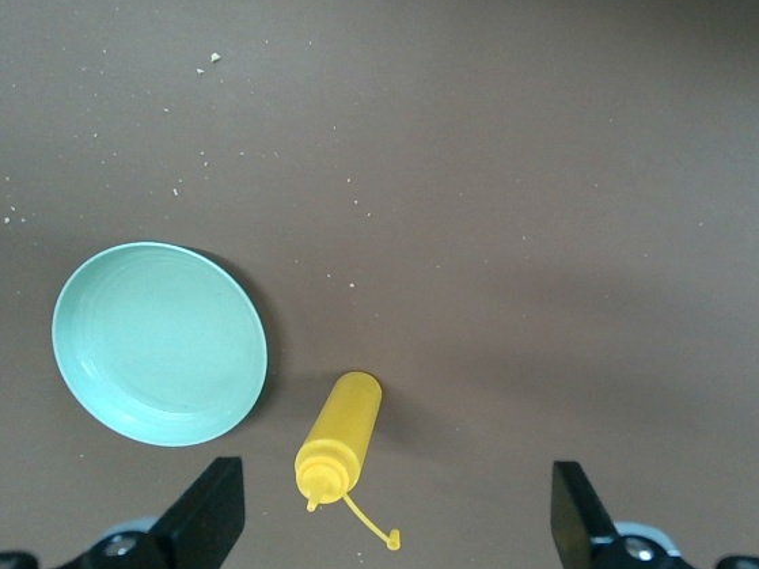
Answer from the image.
Which is the shorter reach from the fingertips, the mint-green plate @ (158,338) or the yellow squeeze bottle @ (330,458)?
The closer one is the yellow squeeze bottle.
